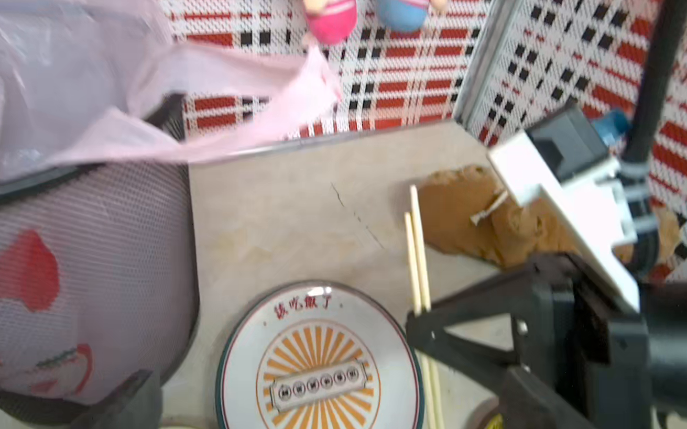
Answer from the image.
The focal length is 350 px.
### Tell me the distance from the viewpoint to the point at [7, 267].
17.2 cm.

### Compute the depth of the point at [152, 191] in camera coordinates.
Maybe 22.3 cm.

### Answer this for the image: the point at [86, 198] closer to the camera than the point at [223, 352]? Yes or no?
yes

